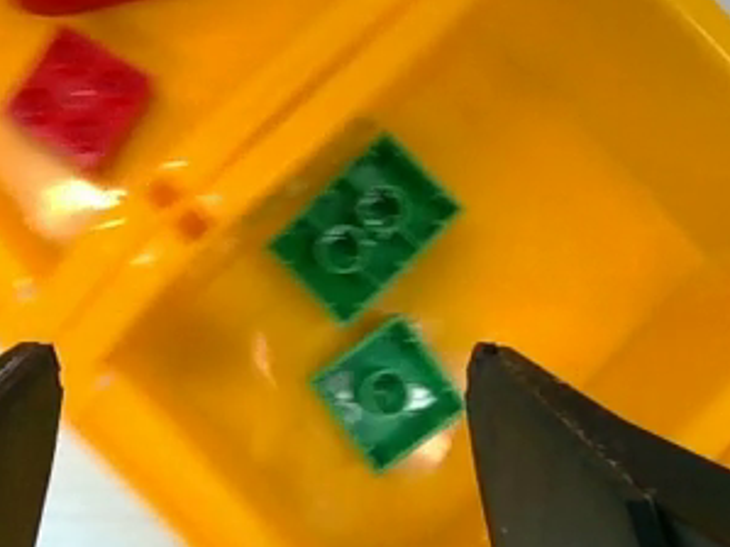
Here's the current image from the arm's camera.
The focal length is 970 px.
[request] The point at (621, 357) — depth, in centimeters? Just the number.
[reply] 29.0
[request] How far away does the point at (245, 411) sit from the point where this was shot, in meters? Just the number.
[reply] 0.274
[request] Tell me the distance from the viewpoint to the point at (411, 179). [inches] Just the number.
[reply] 10.4
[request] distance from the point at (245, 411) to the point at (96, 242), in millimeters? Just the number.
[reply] 88
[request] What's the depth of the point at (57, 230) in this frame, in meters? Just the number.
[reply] 0.270
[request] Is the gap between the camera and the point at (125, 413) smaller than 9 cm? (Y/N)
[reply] N.
